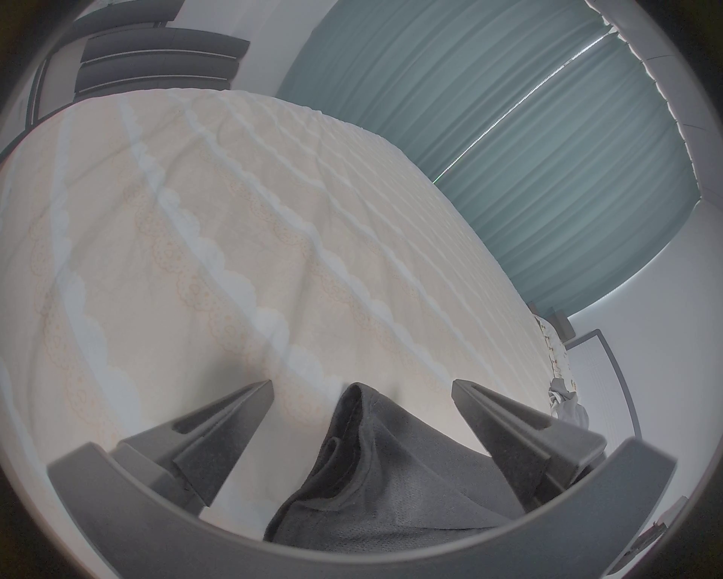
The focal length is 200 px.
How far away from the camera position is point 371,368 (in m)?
0.129

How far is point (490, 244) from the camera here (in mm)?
1312

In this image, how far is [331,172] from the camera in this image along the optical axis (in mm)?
253

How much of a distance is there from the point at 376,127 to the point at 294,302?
5.337ft

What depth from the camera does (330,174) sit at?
247mm

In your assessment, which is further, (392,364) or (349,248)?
(349,248)

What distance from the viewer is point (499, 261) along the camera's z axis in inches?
52.83

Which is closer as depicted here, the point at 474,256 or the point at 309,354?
the point at 309,354

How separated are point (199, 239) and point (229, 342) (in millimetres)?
67

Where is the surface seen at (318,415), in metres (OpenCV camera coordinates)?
(-0.022, 0.068, 0.093)

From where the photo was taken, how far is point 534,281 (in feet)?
4.225

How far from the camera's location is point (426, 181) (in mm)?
838

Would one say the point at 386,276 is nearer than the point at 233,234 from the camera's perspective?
No

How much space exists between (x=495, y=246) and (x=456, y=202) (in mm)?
457

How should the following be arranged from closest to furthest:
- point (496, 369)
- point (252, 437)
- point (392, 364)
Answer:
1. point (252, 437)
2. point (392, 364)
3. point (496, 369)

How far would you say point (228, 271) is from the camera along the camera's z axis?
101 mm

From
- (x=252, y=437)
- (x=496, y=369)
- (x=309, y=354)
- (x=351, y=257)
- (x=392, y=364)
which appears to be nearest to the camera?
(x=252, y=437)

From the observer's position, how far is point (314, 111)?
39.2 centimetres

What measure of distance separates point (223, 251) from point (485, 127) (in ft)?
5.253

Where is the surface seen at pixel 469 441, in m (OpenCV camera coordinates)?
(0.108, 0.151, 0.147)

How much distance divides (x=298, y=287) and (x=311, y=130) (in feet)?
1.145

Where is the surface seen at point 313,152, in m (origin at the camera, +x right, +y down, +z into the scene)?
(-0.071, -0.207, 0.254)
